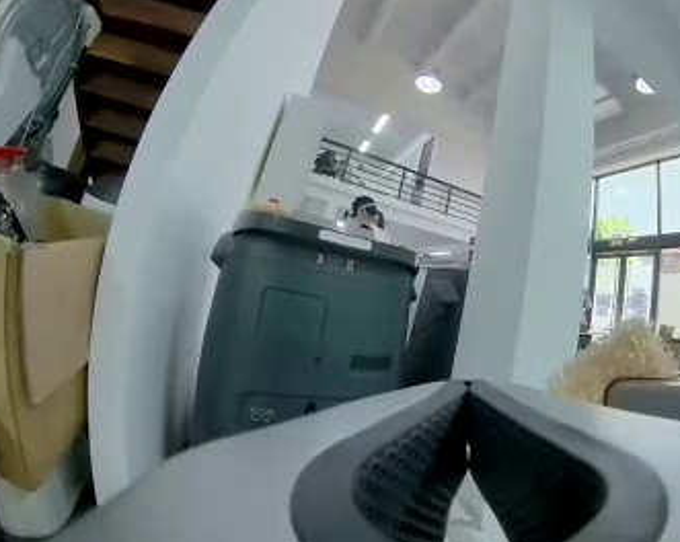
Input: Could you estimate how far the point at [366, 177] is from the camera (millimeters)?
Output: That's 6009 mm.
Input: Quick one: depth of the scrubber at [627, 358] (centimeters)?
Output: Maybe 9.6 cm.
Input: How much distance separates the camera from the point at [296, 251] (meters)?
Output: The camera is 0.798 m from the point at [296, 251].
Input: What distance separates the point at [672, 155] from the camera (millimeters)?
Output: About 3250 mm from the camera.
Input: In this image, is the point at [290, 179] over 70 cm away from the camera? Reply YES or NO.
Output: YES
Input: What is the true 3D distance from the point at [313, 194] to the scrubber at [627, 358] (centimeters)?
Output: About 592.6 cm.
